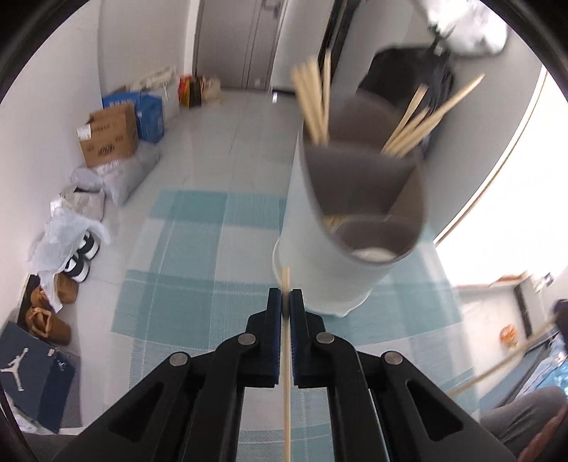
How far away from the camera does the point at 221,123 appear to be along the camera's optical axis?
1317mm

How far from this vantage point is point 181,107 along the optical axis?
1409mm

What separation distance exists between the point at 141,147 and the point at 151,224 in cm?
91.6

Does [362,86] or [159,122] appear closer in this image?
[362,86]

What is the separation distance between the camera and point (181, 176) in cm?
92.6

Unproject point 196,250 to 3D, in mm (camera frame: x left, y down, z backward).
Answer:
(103, 8, -245)

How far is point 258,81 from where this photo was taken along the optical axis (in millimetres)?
1863

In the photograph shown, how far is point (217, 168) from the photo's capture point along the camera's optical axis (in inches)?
39.53

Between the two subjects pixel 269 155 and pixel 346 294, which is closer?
pixel 346 294

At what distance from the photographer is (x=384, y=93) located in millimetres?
330

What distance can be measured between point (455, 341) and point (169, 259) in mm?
406

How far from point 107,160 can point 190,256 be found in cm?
93.8

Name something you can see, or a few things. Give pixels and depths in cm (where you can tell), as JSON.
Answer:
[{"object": "white utensil holder", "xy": [319, 259], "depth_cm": 14.2}, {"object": "checked tablecloth", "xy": [199, 248], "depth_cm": 24.7}, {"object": "single chopstick", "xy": [285, 372]}]

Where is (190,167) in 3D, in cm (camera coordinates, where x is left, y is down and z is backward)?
(46.1, -37.6, -97.6)

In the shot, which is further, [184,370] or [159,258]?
[159,258]

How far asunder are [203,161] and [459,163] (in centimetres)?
107.1

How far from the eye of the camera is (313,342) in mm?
75

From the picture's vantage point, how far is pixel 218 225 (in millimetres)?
273
